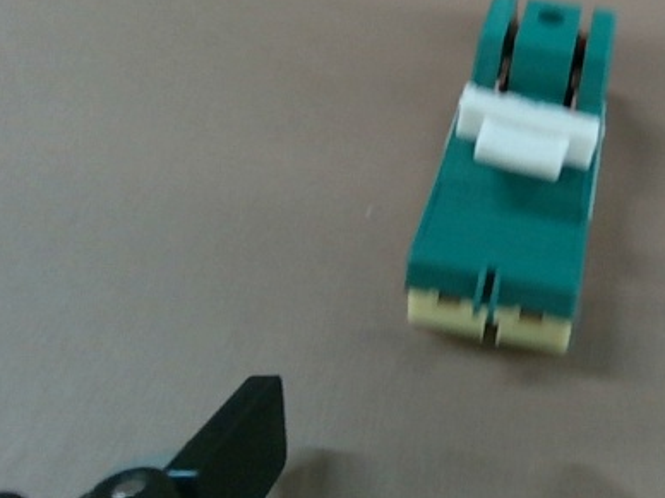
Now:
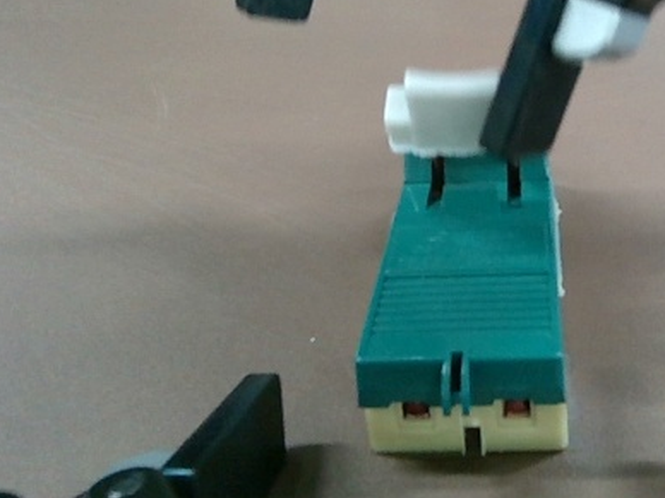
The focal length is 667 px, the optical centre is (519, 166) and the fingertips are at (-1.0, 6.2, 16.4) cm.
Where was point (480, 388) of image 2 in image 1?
[505, 297]
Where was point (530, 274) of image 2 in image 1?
[566, 208]
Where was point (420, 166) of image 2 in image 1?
[489, 63]
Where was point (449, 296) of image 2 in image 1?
[494, 213]
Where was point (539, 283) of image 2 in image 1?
[572, 218]
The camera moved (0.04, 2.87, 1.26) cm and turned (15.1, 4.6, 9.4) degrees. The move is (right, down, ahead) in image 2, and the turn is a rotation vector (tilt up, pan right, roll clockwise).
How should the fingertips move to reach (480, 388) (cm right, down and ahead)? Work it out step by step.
Same point in image 1: (505, 297)
Lens distortion: small
Without the rotation = (505, 297) rotated by (-15.1, -4.6, -9.4) degrees = (486, 500)
Disparity in y = 500 − 388 = 112 px
Pixels from centre = 500 − 166 = 334 px
Depth = (focal length × move down − pixels from centre × move ahead) ÷ disparity = (667 × 2.87 − 334 × 1.26) ÷ 112 = (1914.29 − 420.84) ÷ 112 = 1493.45 ÷ 112 = 13.3 cm
Right of the camera = (x − centre x) × depth ÷ focal length = (480 − 519) × 13.3 ÷ 667 = -0.8 cm
Down from the camera = (y − centre y) × depth ÷ focal length = (388 − 166) × 13.3 ÷ 667 = 4.4 cm
Offset = (right, down, depth) − fingertips = (-0.8, 4.4, 13.3) − (-1.0, 6.2, 16.4) = (0.2, -1.8, -3.1) cm
Between the fingers? no
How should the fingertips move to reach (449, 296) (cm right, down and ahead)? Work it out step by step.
Same point in image 1: (494, 213)
Lens distortion: small
Without the rotation = (494, 213) rotated by (-15.1, -4.6, -9.4) degrees = (461, 406)
Disparity in y = 406 − 296 = 110 px
Pixels from centre = 406 − 166 = 240 px
Depth = (focal length × move down − pixels from centre × move ahead) ÷ disparity = (667 × 2.87 − 240 × 1.26) ÷ 110 = (1914.29 − 302.4) ÷ 110 = 1611.89 ÷ 110 = 14.7 cm
Right of the camera = (x − centre x) × depth ÷ focal length = (449 − 519) × 14.7 ÷ 667 = -1.5 cm
Down from the camera = (y − centre y) × depth ÷ focal length = (296 − 166) × 14.7 ÷ 667 = 2.9 cm
Offset = (right, down, depth) − fingertips = (-1.5, 2.9, 14.7) − (-1.0, 6.2, 16.4) = (-0.5, -3.3, -1.7) cm
Between the fingers? no
